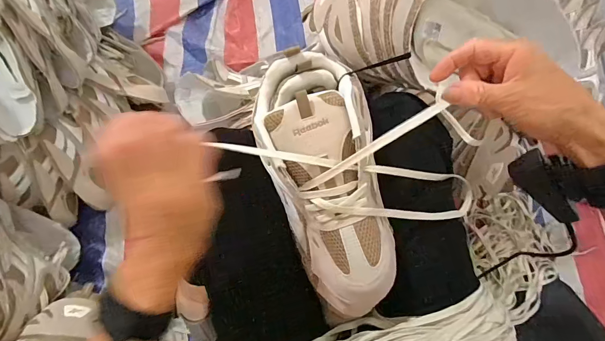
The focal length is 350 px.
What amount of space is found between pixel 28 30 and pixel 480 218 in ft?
2.979

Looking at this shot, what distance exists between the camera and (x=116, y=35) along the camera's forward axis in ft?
2.501

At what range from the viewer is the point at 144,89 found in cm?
72.4

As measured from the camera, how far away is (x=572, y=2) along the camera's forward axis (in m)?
0.535

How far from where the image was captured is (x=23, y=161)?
634 millimetres

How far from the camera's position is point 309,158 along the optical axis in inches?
12.36

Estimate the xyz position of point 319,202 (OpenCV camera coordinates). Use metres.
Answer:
(0.016, 0.030, 0.327)

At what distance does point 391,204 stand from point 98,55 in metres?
0.659

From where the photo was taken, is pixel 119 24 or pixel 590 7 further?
pixel 119 24

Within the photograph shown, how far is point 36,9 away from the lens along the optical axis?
1.929ft

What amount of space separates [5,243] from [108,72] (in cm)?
35.7

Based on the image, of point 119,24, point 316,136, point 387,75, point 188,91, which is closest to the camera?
point 316,136

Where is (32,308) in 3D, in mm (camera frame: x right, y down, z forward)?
(-433, 221, 555)

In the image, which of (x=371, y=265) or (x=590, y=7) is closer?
(x=371, y=265)

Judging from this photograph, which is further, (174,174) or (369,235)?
(369,235)

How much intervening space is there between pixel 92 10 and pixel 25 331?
61.4 cm

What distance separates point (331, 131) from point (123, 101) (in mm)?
579

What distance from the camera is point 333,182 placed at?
32.7 cm

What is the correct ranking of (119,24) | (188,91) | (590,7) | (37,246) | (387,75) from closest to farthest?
1. (387,75)
2. (590,7)
3. (37,246)
4. (188,91)
5. (119,24)

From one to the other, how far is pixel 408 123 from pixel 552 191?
0.468 feet

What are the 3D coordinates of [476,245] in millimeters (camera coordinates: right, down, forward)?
(348, 150, 692)

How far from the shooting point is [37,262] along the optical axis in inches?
23.27

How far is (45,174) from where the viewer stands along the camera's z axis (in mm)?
653
